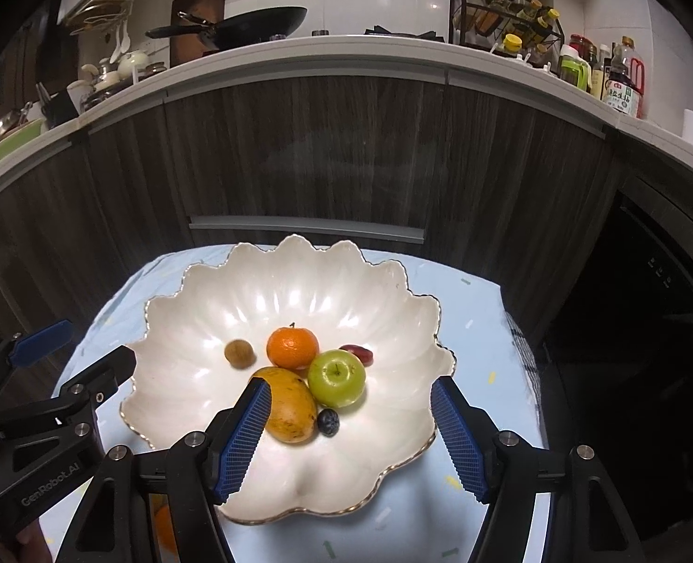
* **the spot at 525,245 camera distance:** 0.557 metres
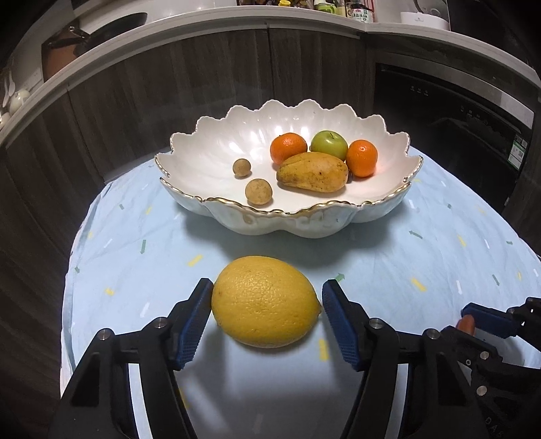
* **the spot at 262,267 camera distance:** 0.105 metres
